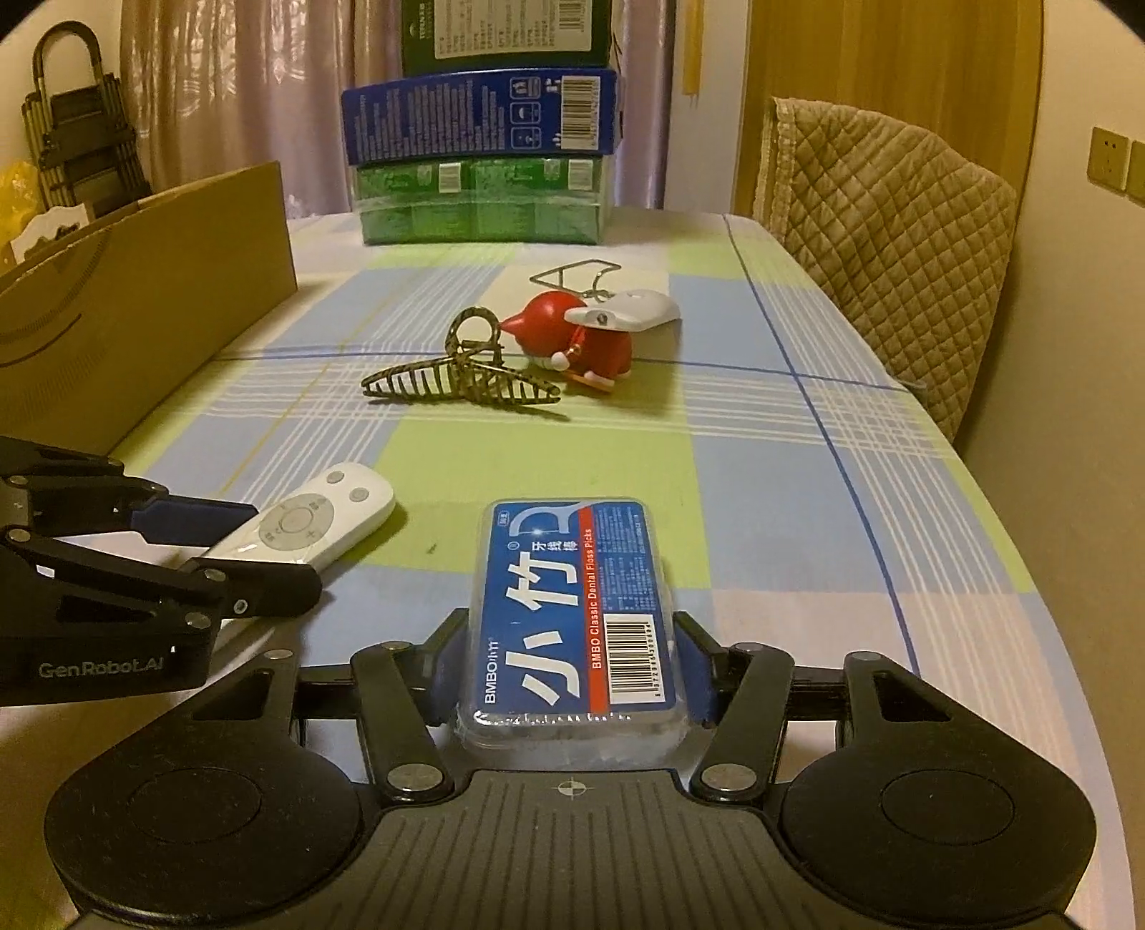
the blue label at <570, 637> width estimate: 1.7 in.
